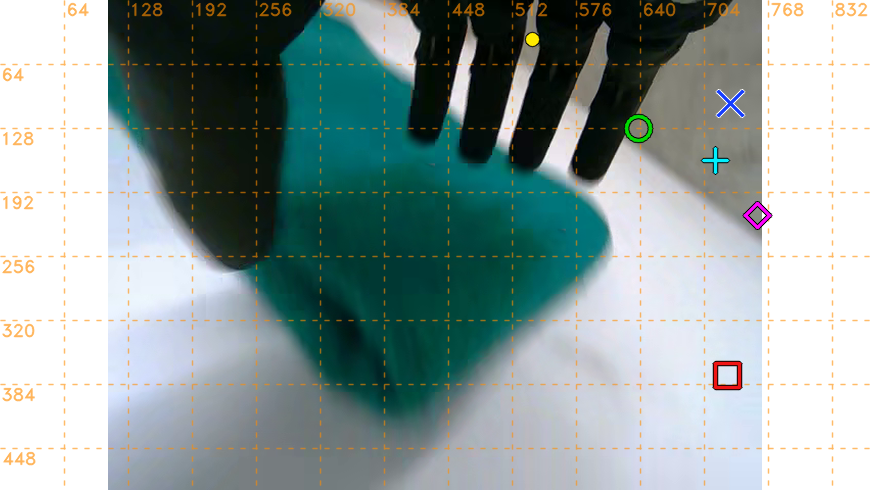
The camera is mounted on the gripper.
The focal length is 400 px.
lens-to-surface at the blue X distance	53.2 cm
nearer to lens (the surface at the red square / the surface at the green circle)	the surface at the red square
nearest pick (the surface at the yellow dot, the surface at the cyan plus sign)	the surface at the cyan plus sign
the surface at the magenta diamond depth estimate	53.8 cm
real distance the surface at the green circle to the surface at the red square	47.1 cm
